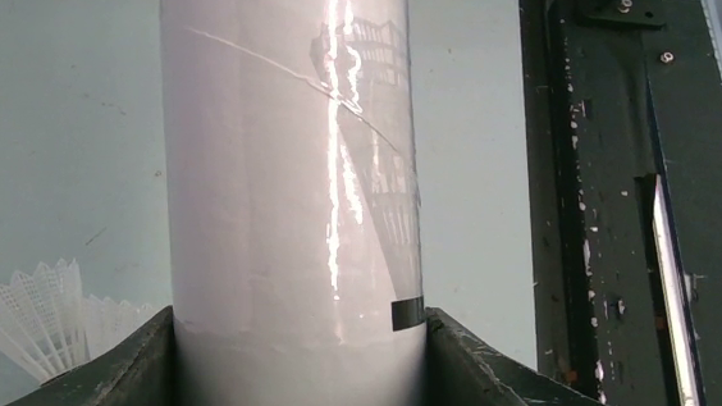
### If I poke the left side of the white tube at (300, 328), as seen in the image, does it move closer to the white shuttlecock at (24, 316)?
No.

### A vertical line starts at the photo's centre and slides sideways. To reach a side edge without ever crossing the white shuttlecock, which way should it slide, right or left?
Right.

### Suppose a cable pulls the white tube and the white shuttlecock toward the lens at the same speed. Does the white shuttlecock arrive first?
No.

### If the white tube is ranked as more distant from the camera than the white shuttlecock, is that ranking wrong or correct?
Wrong.

